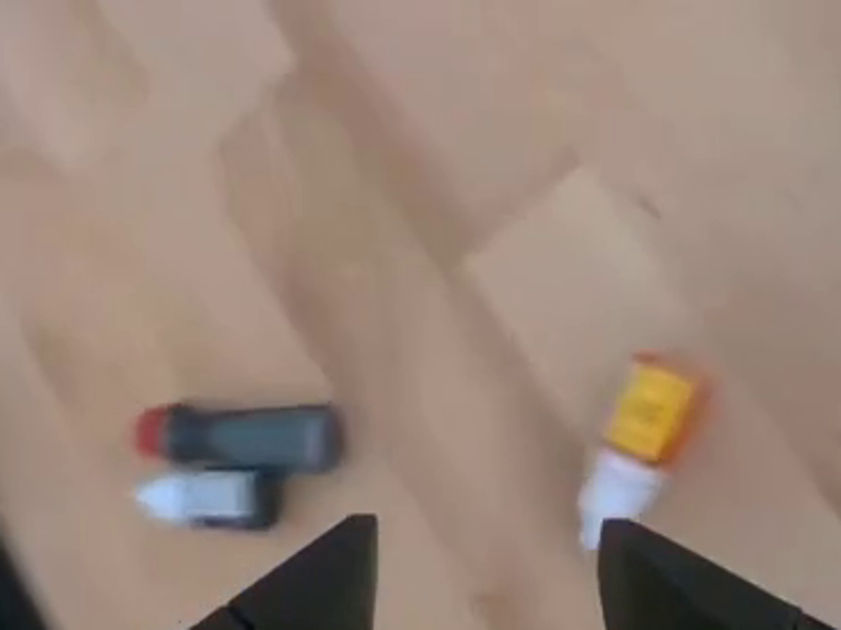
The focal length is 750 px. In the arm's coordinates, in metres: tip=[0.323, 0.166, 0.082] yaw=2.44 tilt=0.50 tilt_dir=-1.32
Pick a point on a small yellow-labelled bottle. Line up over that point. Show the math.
Small yellow-labelled bottle: at (654, 415)
Where the gripper would land: (602, 474)
Error right in the image: about 0.012 m
Error up in the image: about 0.014 m
Image right, in the arm's axes = (cos(yaw), sin(yaw)) = (cos(2.44), sin(2.44)) = (-0.764, 0.645)
Image up, in the arm's axes = (-sin(yaw), cos(yaw)) = (-0.645, -0.764)
Move = error right * image right + error up * image up = 0.012 * (-0.764, 0.645) + 0.014 * (-0.645, -0.764) = (-0.018, -0.003) m
New position = tip + move = (0.323, 0.166) + (-0.018, -0.003) = (0.305, 0.163) m
Distance to move = sqrt((-0.018)^2 + (-0.003)^2) = 0.018 m
Lined up already (within 0.02 m)? 0.018 < 0.02, so yes
